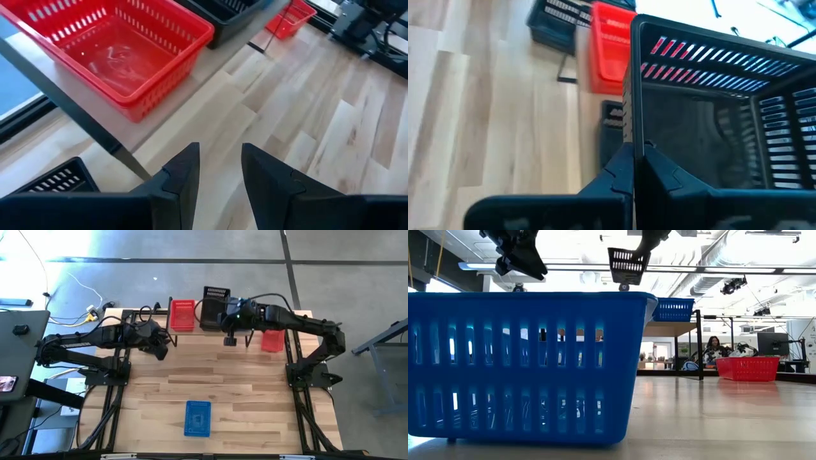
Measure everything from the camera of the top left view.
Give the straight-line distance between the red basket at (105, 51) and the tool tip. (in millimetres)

203

